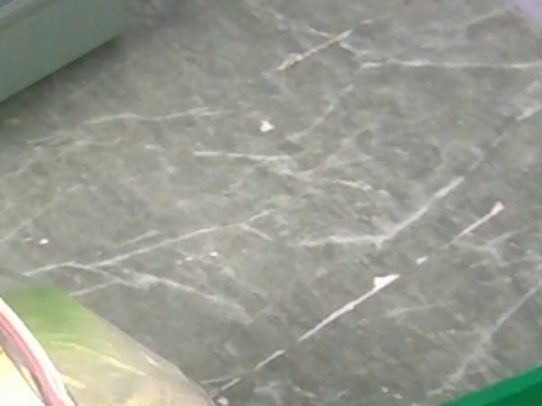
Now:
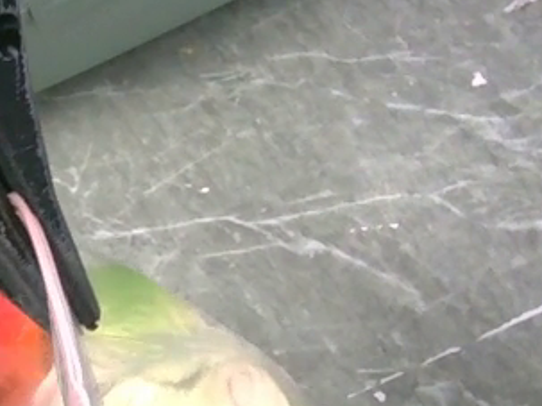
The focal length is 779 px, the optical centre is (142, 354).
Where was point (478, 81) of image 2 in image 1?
[266, 127]
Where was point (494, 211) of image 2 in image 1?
[295, 233]
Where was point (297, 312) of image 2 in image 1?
[141, 338]
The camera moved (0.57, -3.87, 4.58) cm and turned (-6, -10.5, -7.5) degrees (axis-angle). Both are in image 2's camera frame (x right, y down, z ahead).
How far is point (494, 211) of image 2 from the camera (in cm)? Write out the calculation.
In image 1: (295, 233)
Lens distortion: small
Corrected for the turn = (295, 233) rotated by (6, 10.5, 7.5) degrees = (477, 171)
Shift in y = 171 - 211 = -40 px
Pixels from centre = 171 - 354 = -183 px
Depth = (focal length · move down - pixels from centre · move ahead) / shift = (779 · (-3.87) - (-183) · 4.58) / (-40) = (-3014.73 - (-838.14)) / (-40) = -2176.59 / (-40) = 54.4 cm
